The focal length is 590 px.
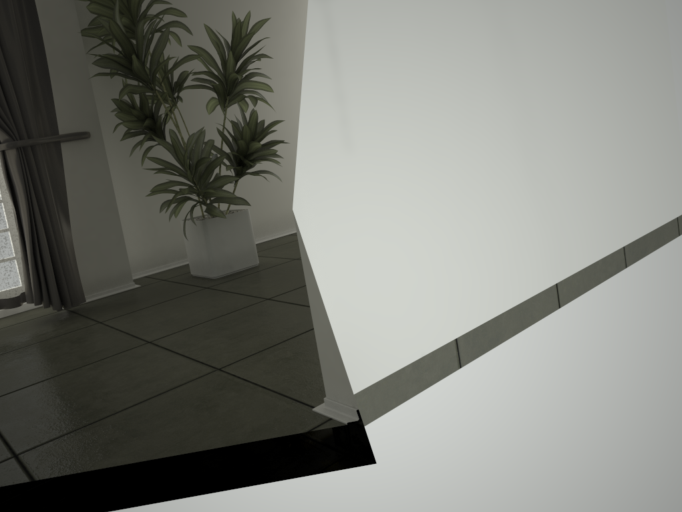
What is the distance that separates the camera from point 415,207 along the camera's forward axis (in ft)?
5.80

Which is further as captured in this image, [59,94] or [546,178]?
[59,94]

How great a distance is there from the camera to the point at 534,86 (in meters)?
2.16

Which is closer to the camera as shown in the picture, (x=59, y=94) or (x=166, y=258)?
(x=59, y=94)

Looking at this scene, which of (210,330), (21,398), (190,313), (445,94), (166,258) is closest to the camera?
(445,94)

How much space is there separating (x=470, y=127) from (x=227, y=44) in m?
2.33

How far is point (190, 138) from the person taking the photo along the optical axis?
124 inches

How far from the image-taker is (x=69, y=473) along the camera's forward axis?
149 centimetres

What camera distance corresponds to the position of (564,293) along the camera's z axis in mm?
2324

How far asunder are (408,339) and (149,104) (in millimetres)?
2951

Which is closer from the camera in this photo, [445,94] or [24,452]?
[24,452]

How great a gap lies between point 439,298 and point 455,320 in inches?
4.2

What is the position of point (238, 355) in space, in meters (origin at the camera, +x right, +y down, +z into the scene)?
(-0.36, 0.35, 2.10)

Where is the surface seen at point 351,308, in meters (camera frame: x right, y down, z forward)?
(0.03, 0.14, 1.62)

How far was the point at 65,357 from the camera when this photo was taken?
8.02 ft

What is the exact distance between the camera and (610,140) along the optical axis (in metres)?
2.55

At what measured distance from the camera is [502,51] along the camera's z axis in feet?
6.65

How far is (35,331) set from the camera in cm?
297

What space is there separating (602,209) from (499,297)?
804 millimetres

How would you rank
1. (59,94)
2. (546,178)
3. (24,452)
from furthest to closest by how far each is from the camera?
(59,94) > (546,178) > (24,452)

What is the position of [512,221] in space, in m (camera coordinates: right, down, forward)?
(0.61, -0.12, 2.09)

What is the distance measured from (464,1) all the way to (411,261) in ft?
2.91

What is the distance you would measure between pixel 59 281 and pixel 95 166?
2.45ft
